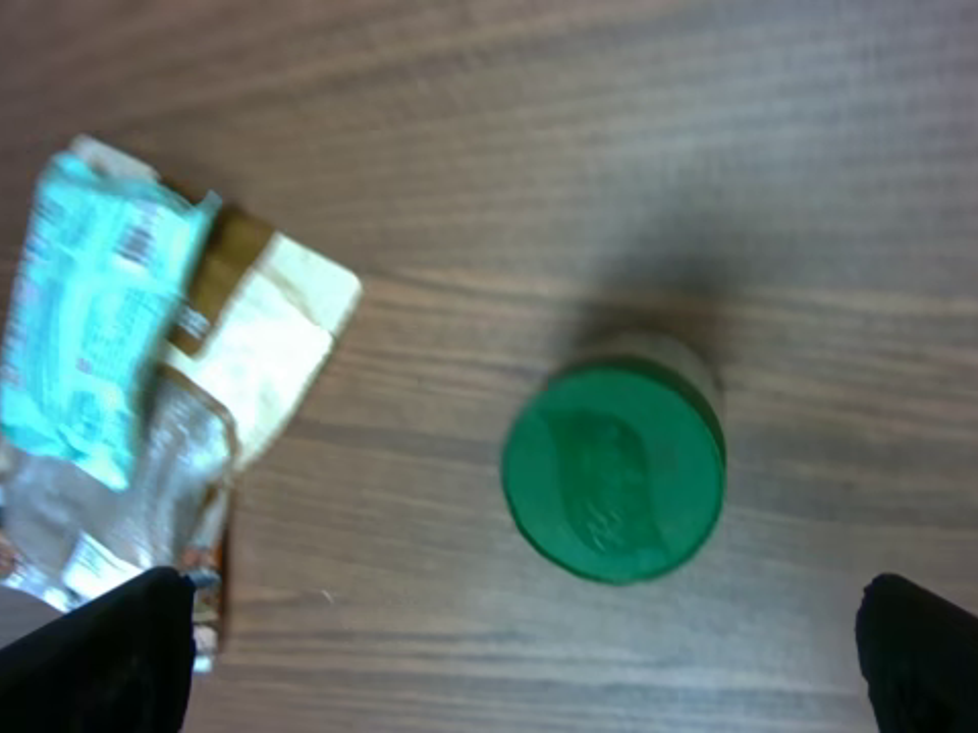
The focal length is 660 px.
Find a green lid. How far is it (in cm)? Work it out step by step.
Position in the image: (614, 450)
Endpoints: (614, 361), (614, 583)
Size in the image = 583 - 361 = 222 px
True size ≈ 6.6 cm
Distance = focal length × true size / size in the image = 660 × 6.6 / 222 = 19.6 cm
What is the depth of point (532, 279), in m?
0.270
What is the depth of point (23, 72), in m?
0.311
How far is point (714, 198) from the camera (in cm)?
24.9
